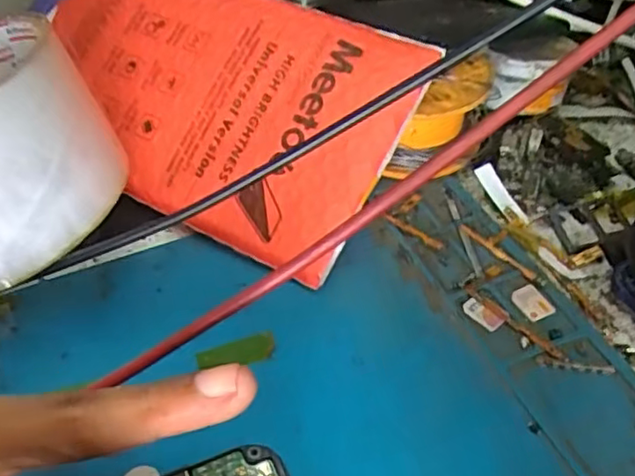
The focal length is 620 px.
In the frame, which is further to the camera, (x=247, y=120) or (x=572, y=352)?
(x=247, y=120)

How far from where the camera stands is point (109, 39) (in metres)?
0.251

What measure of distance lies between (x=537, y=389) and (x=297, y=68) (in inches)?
5.08

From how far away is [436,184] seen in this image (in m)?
0.234

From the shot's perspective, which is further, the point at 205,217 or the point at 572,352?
the point at 205,217

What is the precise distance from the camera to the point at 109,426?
12.1cm

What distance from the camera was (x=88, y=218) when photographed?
0.184 meters

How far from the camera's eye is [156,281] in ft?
0.683

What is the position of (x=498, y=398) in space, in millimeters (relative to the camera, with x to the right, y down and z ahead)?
(50, 45, 171)

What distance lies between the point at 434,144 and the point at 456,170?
0.013 m

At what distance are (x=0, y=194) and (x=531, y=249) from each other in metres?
0.163

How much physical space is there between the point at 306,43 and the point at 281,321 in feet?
0.317

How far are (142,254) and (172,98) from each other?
0.059 metres

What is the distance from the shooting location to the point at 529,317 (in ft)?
0.624

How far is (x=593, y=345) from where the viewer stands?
0.182m

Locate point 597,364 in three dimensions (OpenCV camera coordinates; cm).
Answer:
(7.8, 3.6, 17.7)

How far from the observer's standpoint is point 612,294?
196 mm

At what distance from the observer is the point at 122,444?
12.3 centimetres

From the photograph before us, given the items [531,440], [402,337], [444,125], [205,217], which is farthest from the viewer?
[444,125]

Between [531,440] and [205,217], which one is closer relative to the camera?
[531,440]

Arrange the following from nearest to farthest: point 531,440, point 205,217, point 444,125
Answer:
1. point 531,440
2. point 205,217
3. point 444,125

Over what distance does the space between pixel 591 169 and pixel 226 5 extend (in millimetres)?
146

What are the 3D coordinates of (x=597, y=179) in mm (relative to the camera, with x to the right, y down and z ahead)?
(99, -20, 231)
